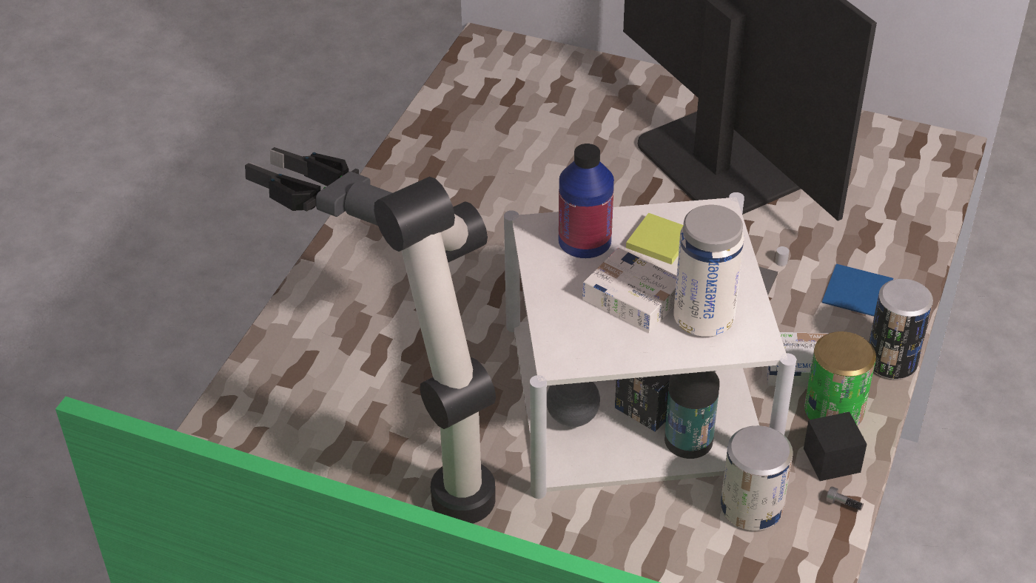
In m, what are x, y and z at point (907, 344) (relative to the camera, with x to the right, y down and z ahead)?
(0.485, 0.066, 1.999)

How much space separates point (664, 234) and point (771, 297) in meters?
0.282

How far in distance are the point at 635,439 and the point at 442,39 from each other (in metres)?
1.992

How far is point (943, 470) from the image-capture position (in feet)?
9.296

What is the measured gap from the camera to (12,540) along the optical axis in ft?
9.004

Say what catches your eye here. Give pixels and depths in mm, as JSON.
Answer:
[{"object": "can", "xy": [840, 376], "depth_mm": 1912}, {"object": "ball", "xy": [573, 403], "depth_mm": 1940}]

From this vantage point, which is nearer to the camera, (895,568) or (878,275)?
(878,275)

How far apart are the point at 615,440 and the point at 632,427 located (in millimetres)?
31

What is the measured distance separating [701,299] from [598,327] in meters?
0.131

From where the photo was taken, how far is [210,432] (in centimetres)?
199.6

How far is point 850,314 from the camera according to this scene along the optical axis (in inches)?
83.98

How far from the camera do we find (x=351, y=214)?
1.963 m

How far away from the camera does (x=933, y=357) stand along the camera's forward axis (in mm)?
2729

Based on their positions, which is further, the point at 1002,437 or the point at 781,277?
the point at 1002,437

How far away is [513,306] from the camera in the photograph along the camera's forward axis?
6.831 feet

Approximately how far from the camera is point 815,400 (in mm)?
1966

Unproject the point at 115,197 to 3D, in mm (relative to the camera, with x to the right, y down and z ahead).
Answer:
(-848, -199, 3383)
